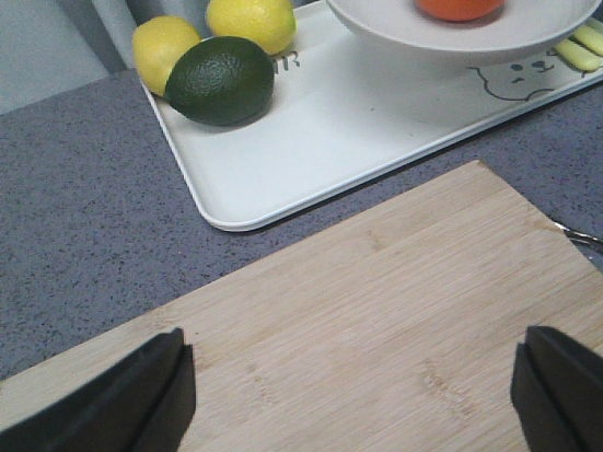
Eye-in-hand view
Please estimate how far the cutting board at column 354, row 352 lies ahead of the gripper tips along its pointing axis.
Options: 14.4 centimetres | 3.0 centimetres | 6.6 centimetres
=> 14.4 centimetres
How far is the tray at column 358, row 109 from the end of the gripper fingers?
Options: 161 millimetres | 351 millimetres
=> 351 millimetres
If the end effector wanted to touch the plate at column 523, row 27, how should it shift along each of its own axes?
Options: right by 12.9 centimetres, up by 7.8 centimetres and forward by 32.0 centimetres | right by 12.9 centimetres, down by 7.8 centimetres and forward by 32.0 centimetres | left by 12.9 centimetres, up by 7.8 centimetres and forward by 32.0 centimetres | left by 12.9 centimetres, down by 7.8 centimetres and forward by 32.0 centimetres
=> right by 12.9 centimetres, up by 7.8 centimetres and forward by 32.0 centimetres
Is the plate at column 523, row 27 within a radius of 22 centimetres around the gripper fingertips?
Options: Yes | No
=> No
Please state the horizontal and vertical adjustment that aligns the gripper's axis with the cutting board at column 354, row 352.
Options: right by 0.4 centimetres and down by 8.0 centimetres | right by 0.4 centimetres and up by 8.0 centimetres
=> right by 0.4 centimetres and down by 8.0 centimetres
